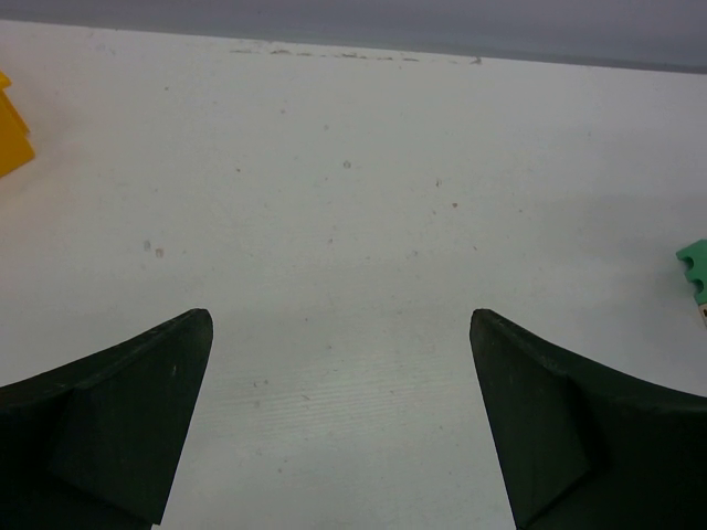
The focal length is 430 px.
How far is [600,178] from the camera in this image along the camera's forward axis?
1.565 feet

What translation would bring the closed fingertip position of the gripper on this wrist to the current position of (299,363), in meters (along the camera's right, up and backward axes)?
(-0.036, -0.046, -0.168)

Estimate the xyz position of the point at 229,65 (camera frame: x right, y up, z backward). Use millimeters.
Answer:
(-130, 201, -424)

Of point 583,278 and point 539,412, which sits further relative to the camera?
point 583,278

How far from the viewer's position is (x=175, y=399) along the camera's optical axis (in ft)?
0.393

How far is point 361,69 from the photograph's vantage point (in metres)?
0.462

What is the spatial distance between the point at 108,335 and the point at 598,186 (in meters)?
0.490

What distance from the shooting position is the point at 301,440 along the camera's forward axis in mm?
295

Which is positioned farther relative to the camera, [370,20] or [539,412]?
[370,20]

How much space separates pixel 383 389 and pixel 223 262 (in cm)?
15.7

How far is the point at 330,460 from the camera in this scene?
0.293 metres

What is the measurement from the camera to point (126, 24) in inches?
17.18

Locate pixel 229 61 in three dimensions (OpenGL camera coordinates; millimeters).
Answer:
(-131, 207, -426)

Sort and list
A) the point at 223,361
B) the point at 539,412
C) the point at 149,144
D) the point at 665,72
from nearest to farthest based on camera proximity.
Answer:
the point at 539,412, the point at 223,361, the point at 149,144, the point at 665,72

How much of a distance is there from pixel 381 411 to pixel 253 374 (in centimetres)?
9.7

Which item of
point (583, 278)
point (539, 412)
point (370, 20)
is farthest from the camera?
point (370, 20)

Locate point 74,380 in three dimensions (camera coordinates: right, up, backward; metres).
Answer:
(-0.056, -0.022, -0.083)

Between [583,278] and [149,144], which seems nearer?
[149,144]

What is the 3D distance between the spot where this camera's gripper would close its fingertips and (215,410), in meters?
0.183

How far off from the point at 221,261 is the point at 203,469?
14.9cm

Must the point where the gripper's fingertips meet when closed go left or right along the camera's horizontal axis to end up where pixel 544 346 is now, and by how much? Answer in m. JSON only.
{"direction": "right", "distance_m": 0.053}

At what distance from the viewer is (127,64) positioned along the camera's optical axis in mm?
397

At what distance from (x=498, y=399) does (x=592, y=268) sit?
13.87 inches

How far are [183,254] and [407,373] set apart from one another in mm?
195

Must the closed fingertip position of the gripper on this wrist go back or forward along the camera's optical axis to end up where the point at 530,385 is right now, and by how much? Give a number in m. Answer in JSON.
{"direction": "back", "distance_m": 0.047}

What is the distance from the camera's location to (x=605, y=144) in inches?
19.85

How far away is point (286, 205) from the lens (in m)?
0.370
